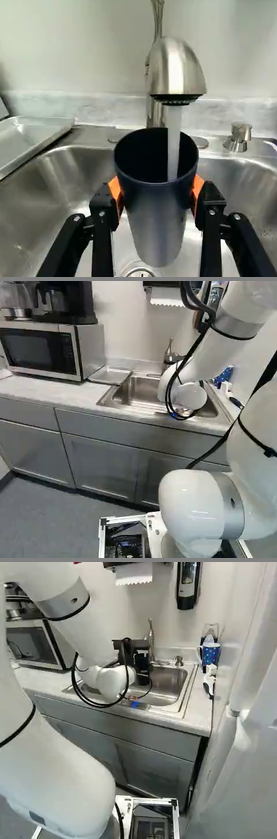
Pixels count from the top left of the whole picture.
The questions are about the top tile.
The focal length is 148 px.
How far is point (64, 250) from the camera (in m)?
0.096
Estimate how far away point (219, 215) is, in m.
0.125
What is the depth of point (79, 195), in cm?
42.4
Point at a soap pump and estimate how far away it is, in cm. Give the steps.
Location: (238, 136)
Opposite edges: (233, 151), (244, 122)
Apparent span = sqrt((244 - 233)**2 + (151 - 122)**2) = 31 px
Actual span ~ 6.7 cm
Depth = focal length * actual span / apparent span = 148 * 6.7 / 31 = 32.0 cm
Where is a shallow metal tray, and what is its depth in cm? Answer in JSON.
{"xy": [11, 147], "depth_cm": 36.3}
